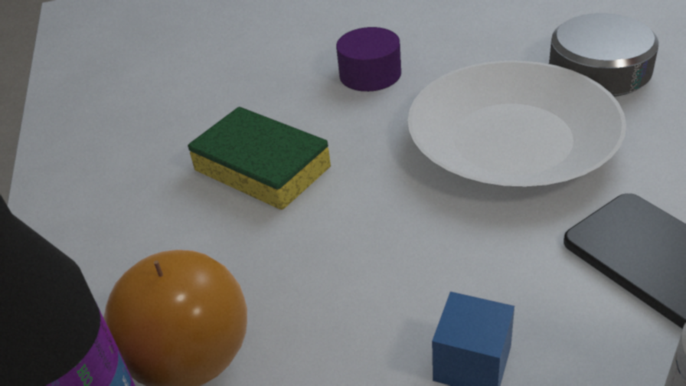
[INFO] the cylinder seen at 369,59 distance to camera: 63.2 cm
[INFO] distance camera to the sponge seen at 260,156: 55.4 cm
[INFO] real distance the can seen at 606,50 to the sponge seen at 260,156: 29.1 cm
[INFO] the surface at 348,86 z-depth: 65.9 cm
[INFO] the can seen at 606,50 range from camera: 60.3 cm
[INFO] depth reading for the plate seen at 517,123: 59.3 cm
[INFO] the surface at 282,25 or the surface at 381,119 nearer camera: The surface at 381,119
